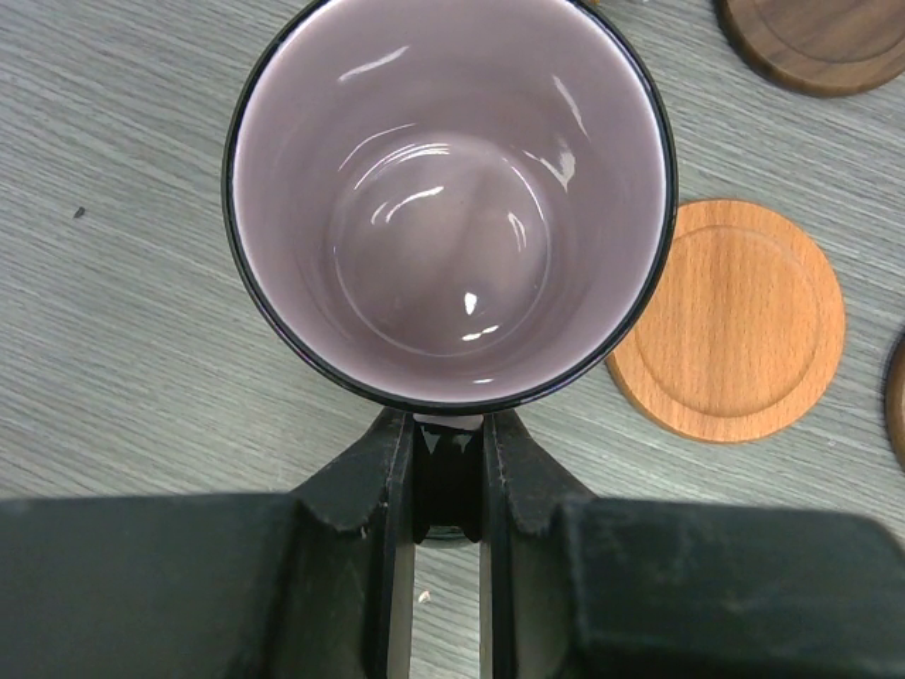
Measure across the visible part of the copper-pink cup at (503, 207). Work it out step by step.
Real size ≈ 8.5 cm
Endpoints: (224, 207), (675, 207)
Size in the image = 675 − 224 = 451 px
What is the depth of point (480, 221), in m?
0.14
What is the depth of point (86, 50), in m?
0.20
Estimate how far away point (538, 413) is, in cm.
20.3
